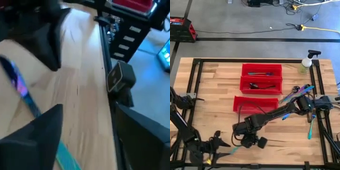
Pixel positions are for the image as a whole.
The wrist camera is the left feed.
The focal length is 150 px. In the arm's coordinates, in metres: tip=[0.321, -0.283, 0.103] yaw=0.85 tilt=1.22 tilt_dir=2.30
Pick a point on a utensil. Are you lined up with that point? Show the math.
Utensil: pixel (20, 87)
Where the gripper would land if it went straight down: (55, 165)
Error right in the picture ≈ -0.066 m
Error up in the picture ≈ 0.106 m
Picture right, in the arm's axes = (cos(yaw), sin(yaw)) = (cos(0.85), sin(0.85)) = (0.660, 0.751)
Picture up, in the arm's axes = (-sin(yaw), cos(yaw)) = (-0.751, 0.660)
Move = error right × picture right + error up × picture up = -0.066 × (0.660, 0.751) + 0.106 × (-0.751, 0.660) = (-0.123, 0.020) m
Target = tip + move = (0.321, -0.283) + (-0.123, 0.020) = (0.198, -0.263) m
Length of the move = √((-0.123)² + 0.020²) = 0.125 m
Lined up (within 0.02 m)? 0.125 ≥ 0.02, so no
